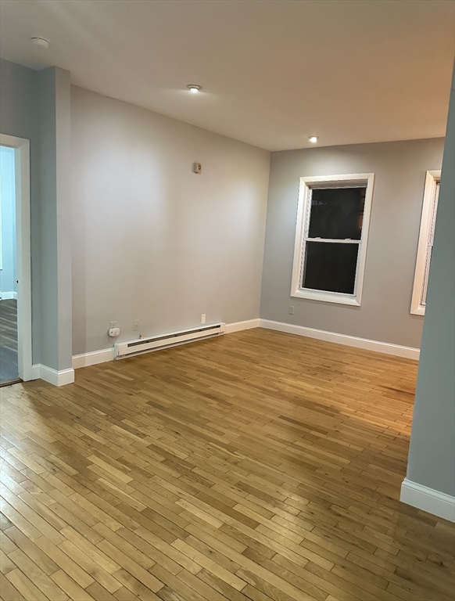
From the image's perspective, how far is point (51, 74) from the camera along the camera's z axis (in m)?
3.43

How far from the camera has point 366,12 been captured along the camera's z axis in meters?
2.32

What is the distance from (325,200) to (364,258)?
1065 mm

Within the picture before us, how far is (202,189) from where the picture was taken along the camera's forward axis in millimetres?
5332

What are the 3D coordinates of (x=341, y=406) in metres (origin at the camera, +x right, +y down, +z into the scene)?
(1.00, 0.93, 3.66)

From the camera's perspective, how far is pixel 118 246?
441 cm

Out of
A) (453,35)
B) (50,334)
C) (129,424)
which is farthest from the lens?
(50,334)

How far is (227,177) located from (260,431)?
3672 mm

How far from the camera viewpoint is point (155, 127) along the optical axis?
4594 millimetres

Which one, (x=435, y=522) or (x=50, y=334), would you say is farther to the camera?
(x=50, y=334)

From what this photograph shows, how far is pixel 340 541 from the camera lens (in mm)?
2004

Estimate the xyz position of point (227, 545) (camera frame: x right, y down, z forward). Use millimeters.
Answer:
(-2, 1135, 1935)

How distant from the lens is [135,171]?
4480 millimetres

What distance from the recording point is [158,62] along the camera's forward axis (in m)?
3.16

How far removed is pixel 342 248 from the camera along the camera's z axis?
5.88 metres

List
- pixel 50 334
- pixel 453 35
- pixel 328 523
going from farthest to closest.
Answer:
pixel 50 334, pixel 453 35, pixel 328 523

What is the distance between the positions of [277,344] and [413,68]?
3.52 metres

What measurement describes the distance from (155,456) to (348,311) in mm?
3838

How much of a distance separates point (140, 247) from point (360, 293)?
9.71 feet

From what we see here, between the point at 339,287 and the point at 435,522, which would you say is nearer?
the point at 435,522

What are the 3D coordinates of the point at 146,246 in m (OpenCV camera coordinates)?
(-0.91, -0.61, 4.72)

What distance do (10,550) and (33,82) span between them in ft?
11.3

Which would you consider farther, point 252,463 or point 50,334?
point 50,334
